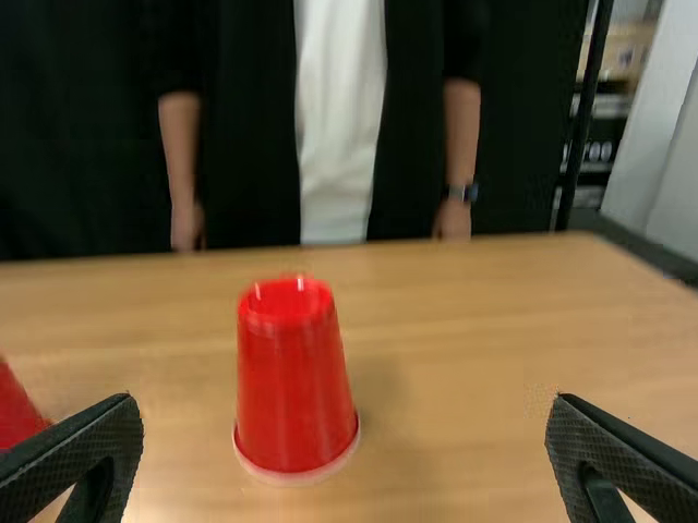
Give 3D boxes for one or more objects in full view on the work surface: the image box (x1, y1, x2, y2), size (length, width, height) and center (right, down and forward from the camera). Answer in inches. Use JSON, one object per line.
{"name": "red plastic cup", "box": [233, 277, 360, 485], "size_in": [2.8, 2.8, 4.5], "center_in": [-1.4, 3.3, 11.2]}

